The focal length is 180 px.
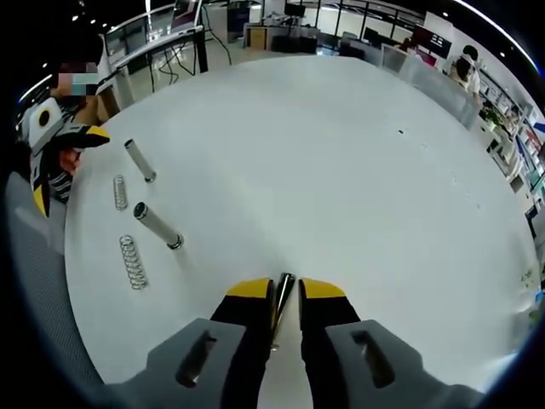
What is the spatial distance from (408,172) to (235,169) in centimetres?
23.0

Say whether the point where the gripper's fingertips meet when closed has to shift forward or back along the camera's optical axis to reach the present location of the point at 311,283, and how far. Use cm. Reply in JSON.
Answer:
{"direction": "back", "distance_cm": 2.6}

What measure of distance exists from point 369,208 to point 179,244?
0.19 metres

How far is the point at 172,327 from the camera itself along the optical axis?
3.92 inches

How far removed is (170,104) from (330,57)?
684 mm

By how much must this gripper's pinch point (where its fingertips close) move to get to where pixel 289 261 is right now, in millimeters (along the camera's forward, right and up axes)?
(13, 4, 15)

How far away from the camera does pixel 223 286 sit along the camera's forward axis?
12.4 centimetres

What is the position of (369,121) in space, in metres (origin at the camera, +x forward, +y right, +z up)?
(0.272, 0.161, 0.144)

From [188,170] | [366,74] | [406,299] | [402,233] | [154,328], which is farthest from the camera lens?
[366,74]

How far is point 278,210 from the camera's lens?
16.4cm

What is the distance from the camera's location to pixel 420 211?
17.0cm

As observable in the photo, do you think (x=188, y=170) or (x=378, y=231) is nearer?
(x=378, y=231)

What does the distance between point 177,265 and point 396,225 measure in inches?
8.41

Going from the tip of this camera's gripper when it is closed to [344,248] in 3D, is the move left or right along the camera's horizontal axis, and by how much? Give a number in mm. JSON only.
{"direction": "right", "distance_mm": 52}

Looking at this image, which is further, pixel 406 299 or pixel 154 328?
pixel 406 299

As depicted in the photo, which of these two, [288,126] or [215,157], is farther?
[288,126]

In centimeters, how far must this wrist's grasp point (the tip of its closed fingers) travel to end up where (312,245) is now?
4.0

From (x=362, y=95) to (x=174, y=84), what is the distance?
50.4cm

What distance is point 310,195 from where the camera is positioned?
0.17m

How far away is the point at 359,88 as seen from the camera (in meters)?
0.38

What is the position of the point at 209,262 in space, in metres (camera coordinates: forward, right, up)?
(0.135, -0.057, -0.049)

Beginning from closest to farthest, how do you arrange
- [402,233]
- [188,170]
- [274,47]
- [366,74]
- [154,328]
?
[154,328], [402,233], [188,170], [366,74], [274,47]

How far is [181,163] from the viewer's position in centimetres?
19.5

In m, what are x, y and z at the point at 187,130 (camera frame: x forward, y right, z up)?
(0.233, -0.138, 0.108)

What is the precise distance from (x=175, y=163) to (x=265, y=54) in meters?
3.79

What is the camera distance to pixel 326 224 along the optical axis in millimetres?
158

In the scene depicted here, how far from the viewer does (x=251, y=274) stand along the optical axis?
0.431 ft
